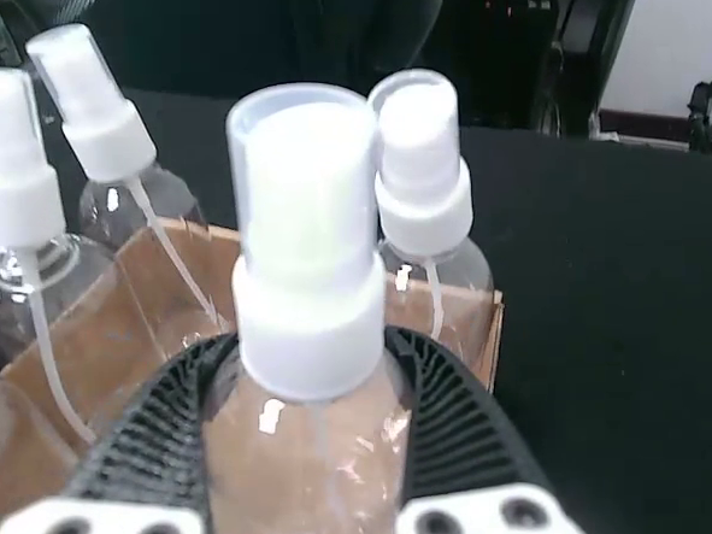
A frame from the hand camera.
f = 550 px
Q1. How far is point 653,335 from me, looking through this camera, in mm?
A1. Roughly 245 mm.

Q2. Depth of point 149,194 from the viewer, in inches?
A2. Roughly 7.2 in.

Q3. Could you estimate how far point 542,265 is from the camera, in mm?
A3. Roughly 275 mm.

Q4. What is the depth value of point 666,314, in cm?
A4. Roughly 25.2 cm.

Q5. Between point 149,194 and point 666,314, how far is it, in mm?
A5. Roughly 226 mm.

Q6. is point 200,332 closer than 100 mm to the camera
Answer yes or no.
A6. No.

